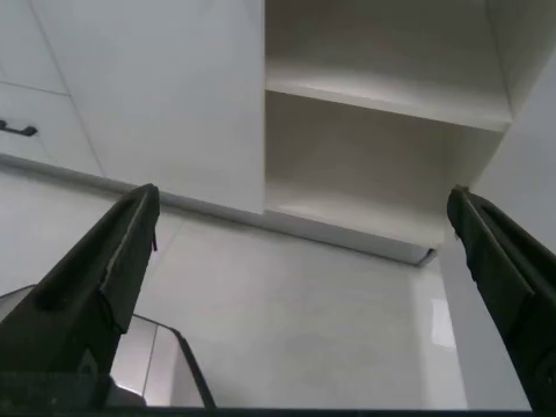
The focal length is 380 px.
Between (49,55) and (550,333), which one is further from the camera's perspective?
(49,55)

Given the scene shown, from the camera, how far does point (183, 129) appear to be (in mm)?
708

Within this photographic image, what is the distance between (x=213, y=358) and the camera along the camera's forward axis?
28.95 inches

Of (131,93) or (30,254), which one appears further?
(30,254)

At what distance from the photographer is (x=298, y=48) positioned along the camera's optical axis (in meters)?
0.682

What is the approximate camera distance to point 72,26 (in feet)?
2.000

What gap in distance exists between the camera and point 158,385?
17.98 inches

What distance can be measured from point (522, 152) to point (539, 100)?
69 mm

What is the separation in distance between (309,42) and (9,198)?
2.843 ft

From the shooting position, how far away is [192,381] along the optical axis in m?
0.475

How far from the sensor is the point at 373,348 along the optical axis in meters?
0.749

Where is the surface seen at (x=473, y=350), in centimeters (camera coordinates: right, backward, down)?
(30.9, -59.9, 22.5)

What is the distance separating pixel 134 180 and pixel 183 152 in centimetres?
18.8

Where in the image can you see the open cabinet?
[383, 104]

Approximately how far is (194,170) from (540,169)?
595 millimetres

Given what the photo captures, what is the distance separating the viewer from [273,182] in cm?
87.0

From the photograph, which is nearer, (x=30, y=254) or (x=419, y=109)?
(x=419, y=109)

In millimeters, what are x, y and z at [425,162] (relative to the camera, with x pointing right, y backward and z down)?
(353, -906, -110)
